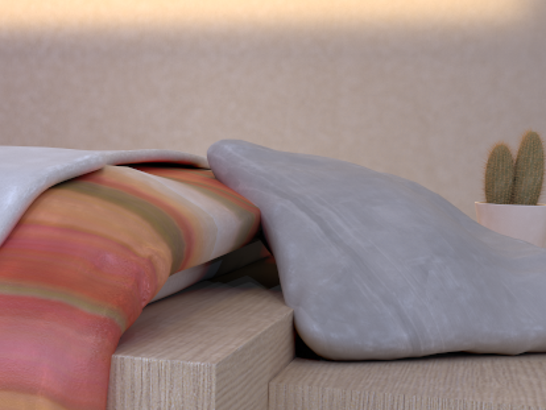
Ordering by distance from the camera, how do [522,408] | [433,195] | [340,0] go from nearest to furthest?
[522,408] → [433,195] → [340,0]

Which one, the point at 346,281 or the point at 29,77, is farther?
the point at 29,77

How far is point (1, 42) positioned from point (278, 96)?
105 centimetres

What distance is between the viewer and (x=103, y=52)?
4.14 m

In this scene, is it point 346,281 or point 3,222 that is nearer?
point 3,222

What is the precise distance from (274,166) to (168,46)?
8.68 feet

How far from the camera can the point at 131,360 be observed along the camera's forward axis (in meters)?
0.91

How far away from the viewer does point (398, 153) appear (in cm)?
395

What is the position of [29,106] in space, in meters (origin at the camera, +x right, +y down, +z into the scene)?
(-0.89, -0.36, 4.20)

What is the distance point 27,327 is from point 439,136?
3131 mm

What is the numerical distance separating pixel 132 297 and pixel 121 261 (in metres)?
0.04

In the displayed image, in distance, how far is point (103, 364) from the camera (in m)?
0.90

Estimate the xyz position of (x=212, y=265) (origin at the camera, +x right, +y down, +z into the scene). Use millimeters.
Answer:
(-73, 73, 1417)

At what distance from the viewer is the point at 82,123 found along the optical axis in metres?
4.16

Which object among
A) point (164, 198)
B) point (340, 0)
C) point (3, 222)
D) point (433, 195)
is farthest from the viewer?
point (340, 0)

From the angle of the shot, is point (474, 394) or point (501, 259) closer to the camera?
point (474, 394)

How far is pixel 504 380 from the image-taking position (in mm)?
1177

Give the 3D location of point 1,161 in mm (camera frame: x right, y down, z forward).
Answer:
(-263, -42, 1116)

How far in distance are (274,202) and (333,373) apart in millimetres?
297

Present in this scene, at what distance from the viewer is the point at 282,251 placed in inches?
51.7

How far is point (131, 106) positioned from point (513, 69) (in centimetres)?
130

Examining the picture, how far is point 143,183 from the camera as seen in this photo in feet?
3.88

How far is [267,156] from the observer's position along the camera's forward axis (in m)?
1.57
